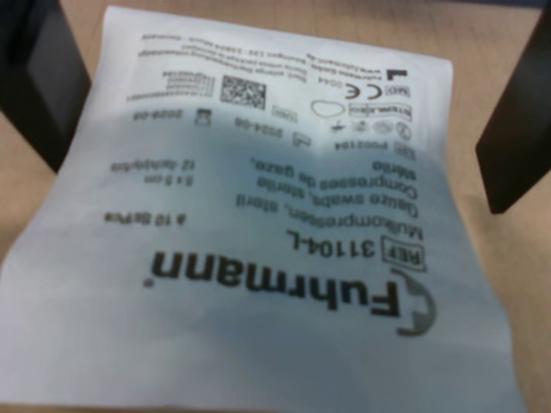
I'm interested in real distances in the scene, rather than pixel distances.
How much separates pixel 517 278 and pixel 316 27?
0.309ft

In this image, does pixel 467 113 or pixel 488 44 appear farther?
pixel 488 44

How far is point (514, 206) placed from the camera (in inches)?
5.13

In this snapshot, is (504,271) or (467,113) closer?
(504,271)

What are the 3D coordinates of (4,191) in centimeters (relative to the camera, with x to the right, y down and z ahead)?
(-5.9, -0.3, 11.6)

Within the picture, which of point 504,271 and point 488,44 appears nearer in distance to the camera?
point 504,271

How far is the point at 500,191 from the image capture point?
4.46 inches

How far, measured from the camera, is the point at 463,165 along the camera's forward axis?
13.7 centimetres

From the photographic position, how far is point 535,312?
0.370 feet

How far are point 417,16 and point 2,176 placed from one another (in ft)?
0.43

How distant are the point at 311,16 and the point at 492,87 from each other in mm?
59

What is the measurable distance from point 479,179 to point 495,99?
0.03 m

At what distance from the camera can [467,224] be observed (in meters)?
0.12

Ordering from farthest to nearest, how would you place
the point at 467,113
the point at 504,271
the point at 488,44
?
the point at 488,44 → the point at 467,113 → the point at 504,271

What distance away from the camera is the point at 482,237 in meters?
0.12

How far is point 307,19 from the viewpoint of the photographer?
167 millimetres

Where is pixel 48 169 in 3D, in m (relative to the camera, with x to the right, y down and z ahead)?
(-0.051, -0.008, 0.120)

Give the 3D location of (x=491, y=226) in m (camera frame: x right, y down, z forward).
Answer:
(0.050, 0.005, 0.126)

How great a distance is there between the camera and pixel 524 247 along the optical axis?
0.404 feet

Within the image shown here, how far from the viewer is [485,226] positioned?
0.12 m

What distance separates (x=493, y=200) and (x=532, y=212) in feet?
0.06

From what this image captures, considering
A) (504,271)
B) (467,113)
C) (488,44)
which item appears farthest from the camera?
(488,44)
